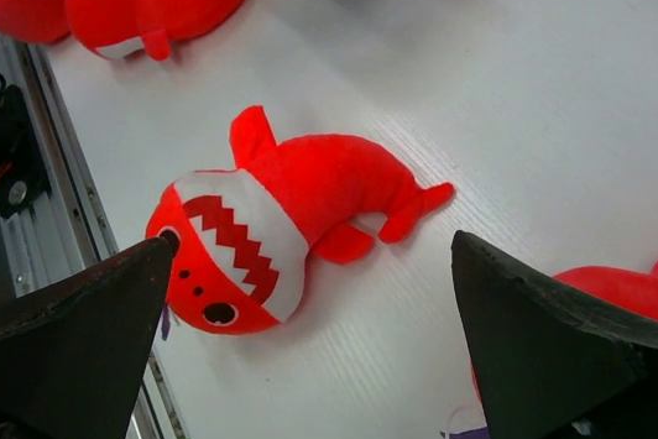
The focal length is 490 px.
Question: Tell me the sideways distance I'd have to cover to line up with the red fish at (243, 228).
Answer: left by 1.8 inches

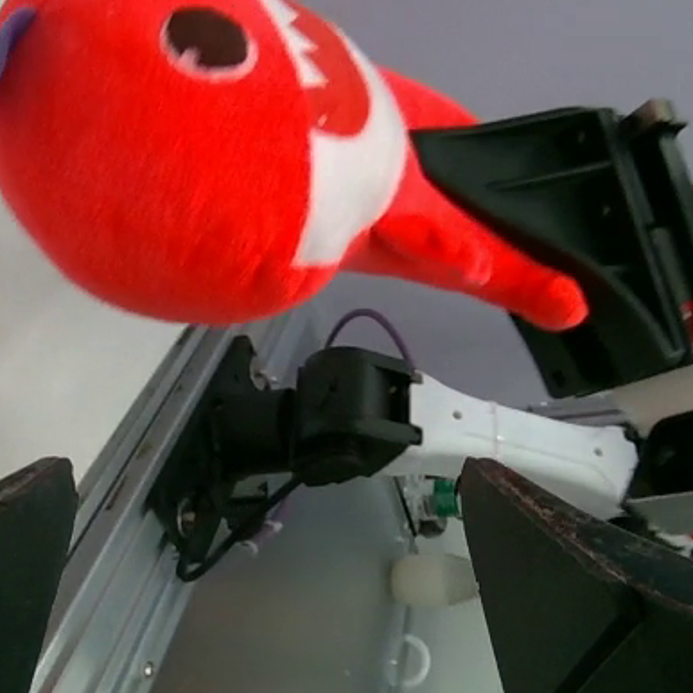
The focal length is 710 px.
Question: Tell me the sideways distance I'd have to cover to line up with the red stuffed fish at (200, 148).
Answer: left by 0.7 inches

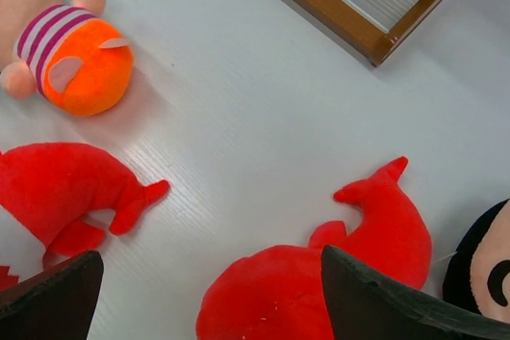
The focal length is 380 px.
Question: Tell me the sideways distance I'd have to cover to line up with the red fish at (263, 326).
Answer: right by 1.1 inches

